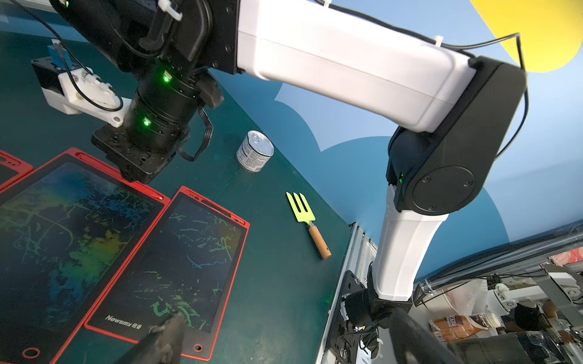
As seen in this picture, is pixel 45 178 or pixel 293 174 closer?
pixel 45 178

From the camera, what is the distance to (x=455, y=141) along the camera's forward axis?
0.164 metres

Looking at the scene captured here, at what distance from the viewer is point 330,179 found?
64.0cm

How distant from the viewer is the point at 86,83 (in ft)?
0.705

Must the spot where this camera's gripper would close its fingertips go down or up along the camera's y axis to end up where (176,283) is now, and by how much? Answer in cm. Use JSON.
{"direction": "down", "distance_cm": 5.9}

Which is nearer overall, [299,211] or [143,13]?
[143,13]

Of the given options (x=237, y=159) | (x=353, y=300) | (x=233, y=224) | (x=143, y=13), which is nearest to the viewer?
(x=143, y=13)

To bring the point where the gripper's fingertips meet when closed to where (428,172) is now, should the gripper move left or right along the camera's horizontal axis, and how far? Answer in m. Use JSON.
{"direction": "right", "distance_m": 0.123}

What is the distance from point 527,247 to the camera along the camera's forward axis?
520mm

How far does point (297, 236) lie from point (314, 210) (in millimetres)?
120

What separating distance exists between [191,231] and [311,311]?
262mm

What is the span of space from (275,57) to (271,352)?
0.357 metres

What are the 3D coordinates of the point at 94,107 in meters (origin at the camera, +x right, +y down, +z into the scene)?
(-0.208, -0.092, 0.220)

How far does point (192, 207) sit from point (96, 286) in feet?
0.502

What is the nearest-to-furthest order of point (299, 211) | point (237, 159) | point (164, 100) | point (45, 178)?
point (164, 100) → point (45, 178) → point (237, 159) → point (299, 211)

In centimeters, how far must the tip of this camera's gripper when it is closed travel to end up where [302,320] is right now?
32.0

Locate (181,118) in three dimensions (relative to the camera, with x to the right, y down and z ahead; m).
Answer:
(-0.110, -0.076, 0.209)

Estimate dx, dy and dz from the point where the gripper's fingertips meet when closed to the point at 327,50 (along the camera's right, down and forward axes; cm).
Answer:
(2.8, -15.0, 5.1)

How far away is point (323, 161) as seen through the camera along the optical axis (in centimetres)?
62.6

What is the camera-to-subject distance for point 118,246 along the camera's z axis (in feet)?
0.861

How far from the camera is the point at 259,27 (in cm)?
14.1

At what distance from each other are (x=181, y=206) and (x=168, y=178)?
5.5cm

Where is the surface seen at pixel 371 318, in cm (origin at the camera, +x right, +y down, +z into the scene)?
(15.9, 21.4, 38.6)

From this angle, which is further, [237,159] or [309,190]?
[309,190]

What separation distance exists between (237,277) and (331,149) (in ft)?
1.396

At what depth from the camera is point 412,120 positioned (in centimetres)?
17.5

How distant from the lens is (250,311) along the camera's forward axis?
0.323 meters
